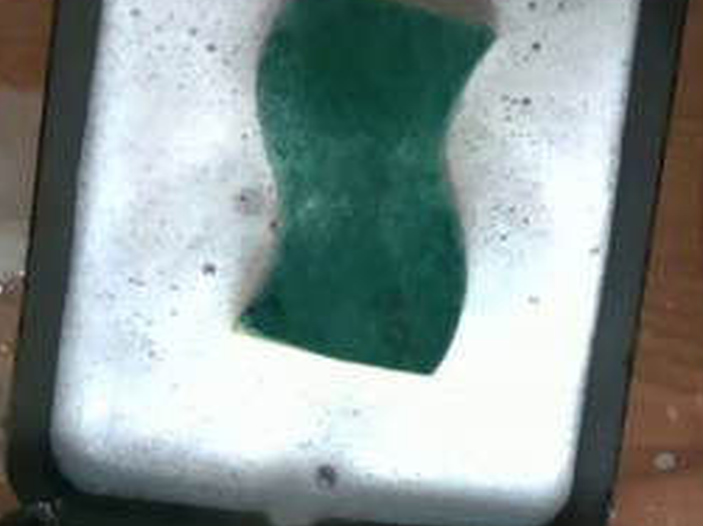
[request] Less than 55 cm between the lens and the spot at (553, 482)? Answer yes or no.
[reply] Yes.
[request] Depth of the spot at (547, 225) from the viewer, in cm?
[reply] 30.3
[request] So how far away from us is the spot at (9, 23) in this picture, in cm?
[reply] 30.5
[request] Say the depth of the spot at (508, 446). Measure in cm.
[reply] 30.8
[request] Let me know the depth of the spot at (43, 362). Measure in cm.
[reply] 29.6
